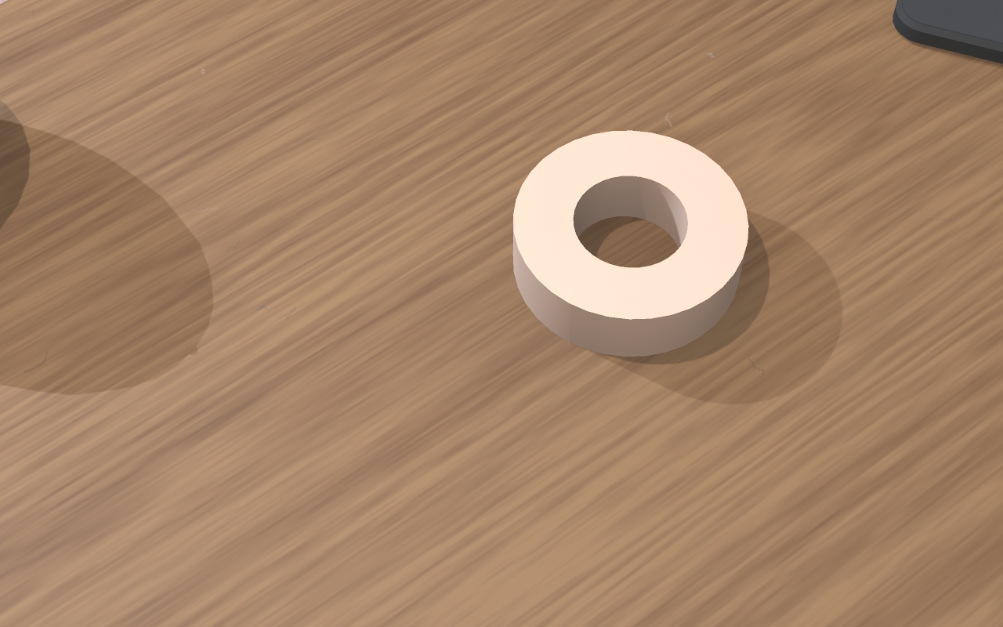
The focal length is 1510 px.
(1) What is the depth value of pixel column 454, row 465?
a. 15.8 inches
b. 7.6 inches
Solution: a
(2) What depth does the camera see pixel column 526, row 258 at?
a. 49.5 inches
b. 28.4 inches
c. 9.4 inches
d. 16.3 inches
Solution: d
(3) I want to know how far pixel column 454, row 465 is from pixel column 856, row 343.
a. 2.4 inches
b. 4.6 inches
Solution: b
(4) How far is it from pixel column 619, row 132 over to pixel column 725, row 185?
a. 1.4 inches
b. 6.2 inches
c. 2.9 inches
d. 13.2 inches
Solution: a
(5) Could you estimate how far pixel column 657, row 578 is from the camera?
a. 15.1 inches
b. 8.7 inches
Solution: a
(6) Looking at this photo, what's the depth of pixel column 619, row 132?
a. 17.3 inches
b. 31.1 inches
Solution: a
(7) Estimate how far from the lens pixel column 930, row 35 is.
a. 18.8 inches
b. 12.0 inches
c. 7.7 inches
Solution: a
